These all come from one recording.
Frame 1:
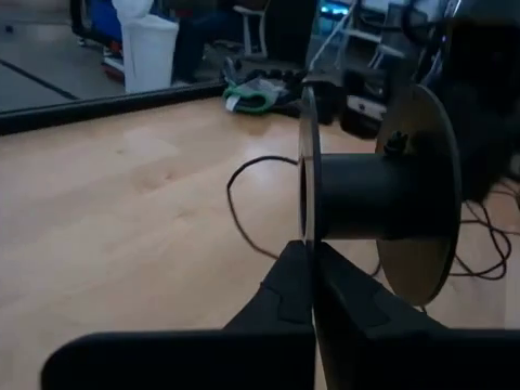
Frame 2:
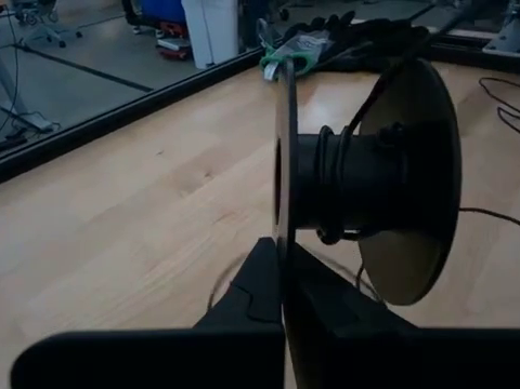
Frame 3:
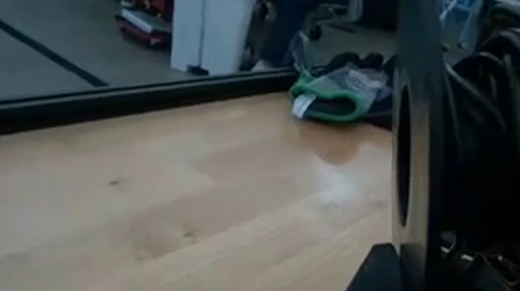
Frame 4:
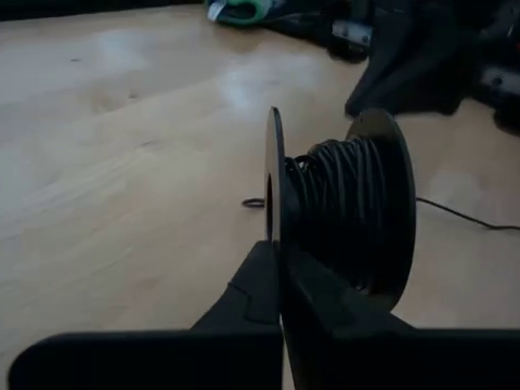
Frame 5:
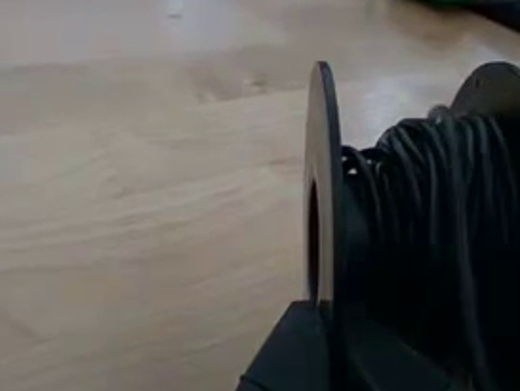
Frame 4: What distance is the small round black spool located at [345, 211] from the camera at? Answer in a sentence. That's 117 mm.
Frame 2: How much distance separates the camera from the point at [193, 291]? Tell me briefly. 232 mm from the camera.
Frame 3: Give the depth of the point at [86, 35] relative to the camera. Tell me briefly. 3300 mm or so.
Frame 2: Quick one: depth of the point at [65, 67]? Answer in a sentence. I'd say 3226 mm.
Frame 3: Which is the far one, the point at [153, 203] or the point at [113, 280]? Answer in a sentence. The point at [153, 203] is the farther one.
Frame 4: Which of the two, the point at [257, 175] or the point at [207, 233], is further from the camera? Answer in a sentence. The point at [257, 175] is the farther one.
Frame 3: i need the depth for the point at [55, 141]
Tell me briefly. Close to 406 mm.
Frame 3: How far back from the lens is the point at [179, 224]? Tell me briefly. Somewhere near 335 mm.
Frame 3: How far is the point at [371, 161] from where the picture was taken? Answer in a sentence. The camera is 471 mm from the point at [371, 161].
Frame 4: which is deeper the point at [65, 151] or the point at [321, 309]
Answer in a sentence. It's the point at [65, 151].
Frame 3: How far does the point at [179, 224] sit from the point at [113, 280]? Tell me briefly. Estimated: 62 mm.
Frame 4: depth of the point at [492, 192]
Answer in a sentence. The depth is 315 mm.
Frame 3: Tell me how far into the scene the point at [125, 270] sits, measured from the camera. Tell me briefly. Approximately 290 mm.
